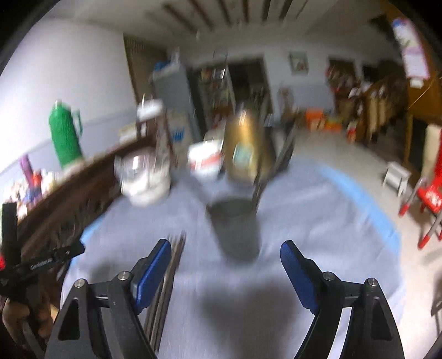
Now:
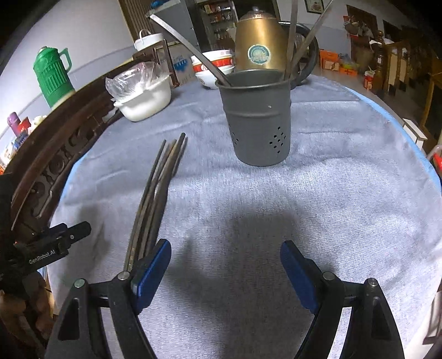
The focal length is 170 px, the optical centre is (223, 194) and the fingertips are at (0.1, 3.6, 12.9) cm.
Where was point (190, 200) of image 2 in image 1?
[190, 290]
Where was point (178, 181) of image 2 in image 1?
[180, 273]
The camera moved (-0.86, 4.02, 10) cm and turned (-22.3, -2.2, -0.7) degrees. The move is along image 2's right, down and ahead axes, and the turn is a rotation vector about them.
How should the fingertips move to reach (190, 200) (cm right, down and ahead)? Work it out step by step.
Match in image 1: (190, 290)
Lens distortion: too large to triangulate
Depth ≈ 18.8 cm
Right of the camera = (x − centre x) × depth ÷ focal length = (190 − 223) × 18.8 ÷ 170 = -3.6 cm
Down from the camera = (y − centre y) × depth ÷ focal length = (200 − 194) × 18.8 ÷ 170 = 0.7 cm
Offset = (right, down, depth) − fingertips = (-3.6, 0.7, 18.8) − (0.1, 3.6, 12.9) = (-3.7, -2.9, 5.9) cm
Would closing now pinch that exact spot? no
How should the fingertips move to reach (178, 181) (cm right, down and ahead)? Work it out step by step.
Match in image 1: (180, 273)
Lens distortion: too large to triangulate
Depth ≈ 21.0 cm
Right of the camera ≈ -5.7 cm
Down from the camera ≈ -1.7 cm
Offset = (right, down, depth) − fingertips = (-5.7, -1.7, 21.0) − (0.1, 3.6, 12.9) = (-5.8, -5.3, 8.1) cm
Would closing now pinch that exact spot? no
